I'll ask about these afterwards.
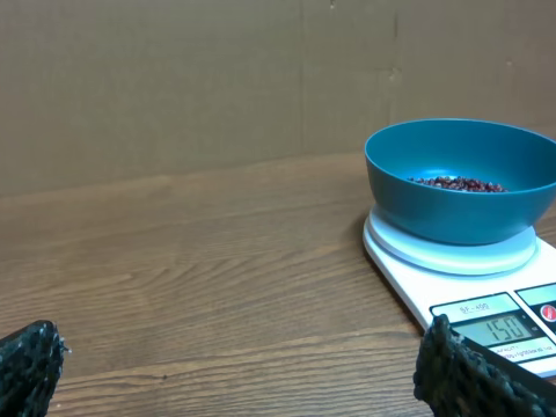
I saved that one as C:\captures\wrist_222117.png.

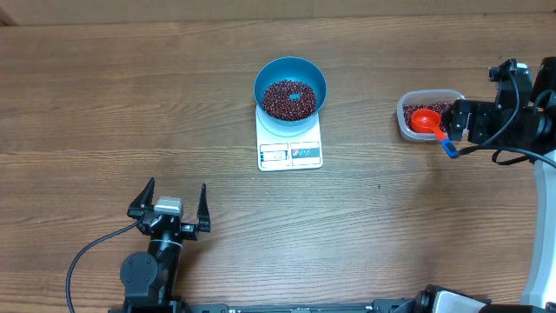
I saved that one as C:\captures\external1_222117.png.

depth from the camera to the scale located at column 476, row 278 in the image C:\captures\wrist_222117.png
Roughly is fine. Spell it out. Thirty-two centimetres.
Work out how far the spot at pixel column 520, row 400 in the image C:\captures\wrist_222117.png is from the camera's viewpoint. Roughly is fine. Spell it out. Seven centimetres.
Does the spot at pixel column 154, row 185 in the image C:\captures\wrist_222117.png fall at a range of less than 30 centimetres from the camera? No.
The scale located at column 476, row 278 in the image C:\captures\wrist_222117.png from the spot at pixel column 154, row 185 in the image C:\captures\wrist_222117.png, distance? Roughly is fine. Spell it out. Forty-four centimetres.
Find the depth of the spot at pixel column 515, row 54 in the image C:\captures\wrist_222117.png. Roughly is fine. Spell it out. Sixty-three centimetres.
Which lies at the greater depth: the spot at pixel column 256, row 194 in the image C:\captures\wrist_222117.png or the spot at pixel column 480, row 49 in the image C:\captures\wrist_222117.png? The spot at pixel column 480, row 49 in the image C:\captures\wrist_222117.png.
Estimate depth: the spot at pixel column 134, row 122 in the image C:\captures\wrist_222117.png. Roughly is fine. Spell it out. Fifty-six centimetres.
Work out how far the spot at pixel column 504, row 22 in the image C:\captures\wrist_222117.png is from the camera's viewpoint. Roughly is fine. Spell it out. Sixty centimetres.
